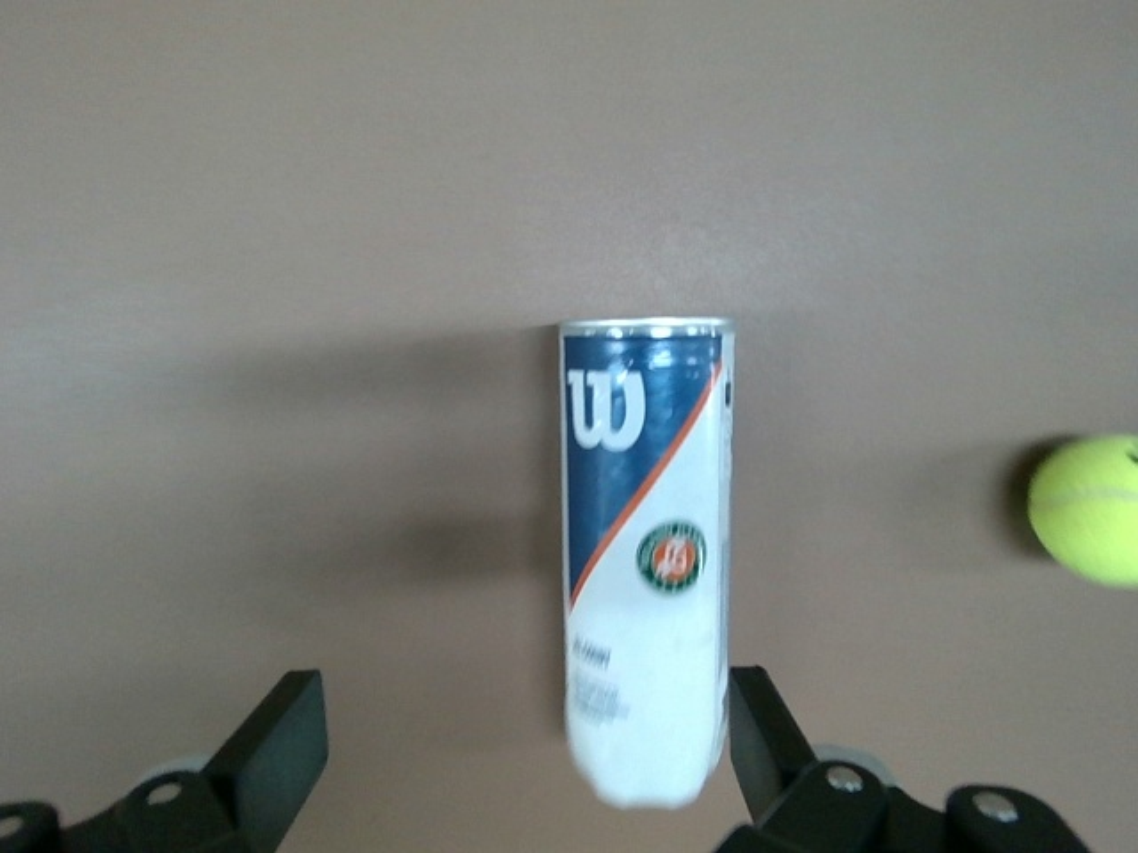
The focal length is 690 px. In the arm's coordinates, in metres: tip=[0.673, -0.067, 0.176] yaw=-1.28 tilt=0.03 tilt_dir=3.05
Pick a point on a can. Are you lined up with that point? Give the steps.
Can: at (646, 382)
Where the gripper would land: (551, 497)
Offset right in the picture: about 0.040 m
Offset up in the picture: about 0.062 m
Picture right, in the arm's axes = (cos(yaw), sin(yaw)) = (cos(-1.28), sin(-1.28)) = (0.287, -0.958)
Picture up, in the arm's axes = (-sin(yaw), cos(yaw)) = (0.958, 0.287)
Move = offset right * picture right + offset up * picture up = 0.040 * (0.287, -0.958) + 0.062 * (0.958, 0.287) = (0.071, -0.021) m
Goal = tip + move = (0.673, -0.067) + (0.071, -0.021) = (0.744, -0.088) m
Distance to move = sqrt(0.071^2 + (-0.021)^2) = 0.074 m
Lined up (within 0.02 m)? 0.074 >= 0.02, so no
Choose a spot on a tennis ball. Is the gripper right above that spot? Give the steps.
Tennis ball: at (1085, 487)
Where the gripper would land: (551, 497)
Offset right in the picture: about 0.236 m
Offset up in the picture: about 0.013 m
Picture right, in the arm's axes = (cos(yaw), sin(yaw)) = (cos(-1.28), sin(-1.28)) = (0.287, -0.958)
Picture up, in the arm's axes = (-sin(yaw), cos(yaw)) = (0.958, 0.287)
Move = offset right * picture right + offset up * picture up = 0.236 * (0.287, -0.958) + 0.013 * (0.958, 0.287) = (0.080, -0.222) m
Goal = tip + move = (0.673, -0.067) + (0.080, -0.222) = (0.753, -0.289) m
Distance to move = sqrt(0.080^2 + (-0.222)^2) = 0.236 m
Lined up (within 0.02 m)? 0.236 >= 0.02, so no
